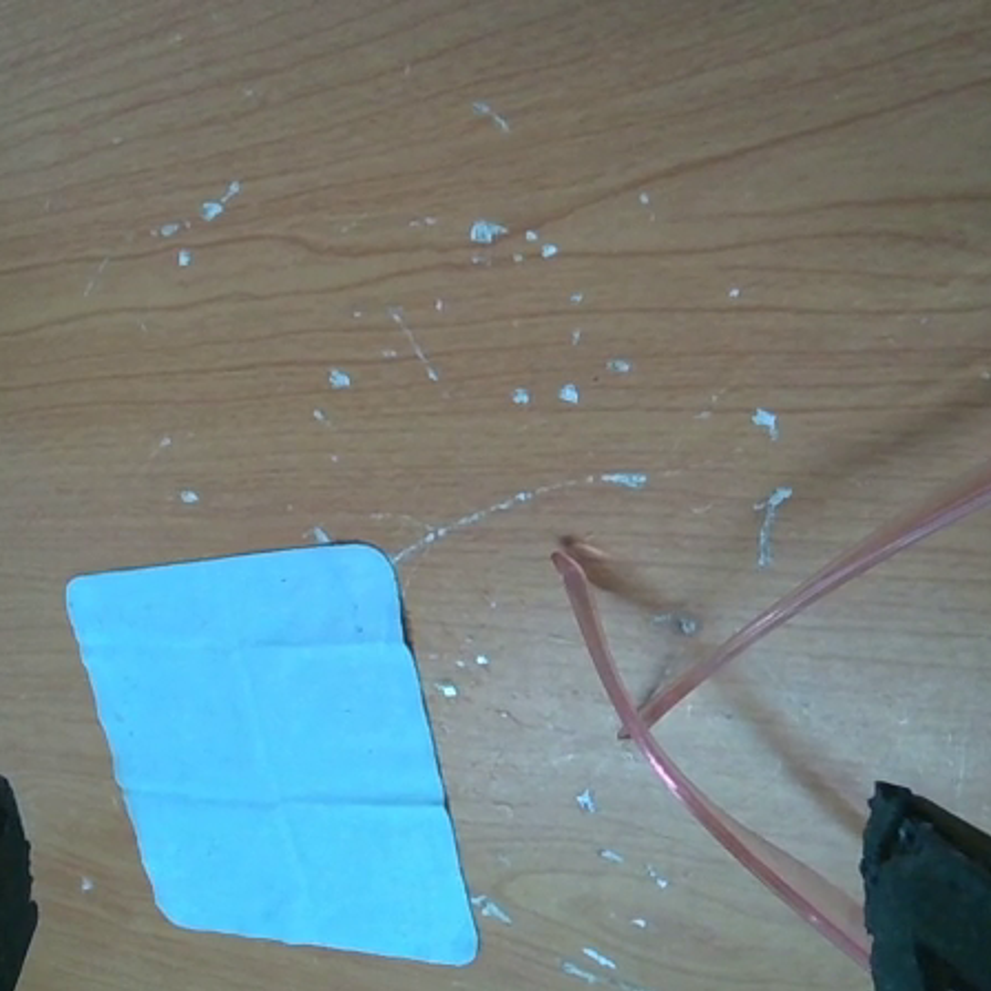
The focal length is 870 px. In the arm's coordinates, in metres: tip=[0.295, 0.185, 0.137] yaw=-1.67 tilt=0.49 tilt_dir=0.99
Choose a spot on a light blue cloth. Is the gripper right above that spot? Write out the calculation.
Light blue cloth: pixel (253, 680)
Going straight down, the gripper lands at: (682, 536)
Gap right in the image ≈ -0.129 m
Gap up in the image ≈ -0.062 m
Image right, in the arm's axes = (cos(yaw), sin(yaw)) = (cos(-1.67), sin(-1.67)) = (-0.099, -0.995)
Image up, in the arm's axes = (-sin(yaw), cos(yaw)) = (0.995, -0.099)
Move = gap right × image right + gap up × image up = -0.129 × (-0.099, -0.995) + (-0.062) × (0.995, -0.099) = (-0.049, 0.134) m
Target = tip + move = (0.295, 0.185) + (-0.049, 0.134) = (0.246, 0.319) m
Length of the move = √((-0.049)² + 0.134²) = 0.143 m
Lined up (within 0.02 m)? 0.143 ≥ 0.02, so no
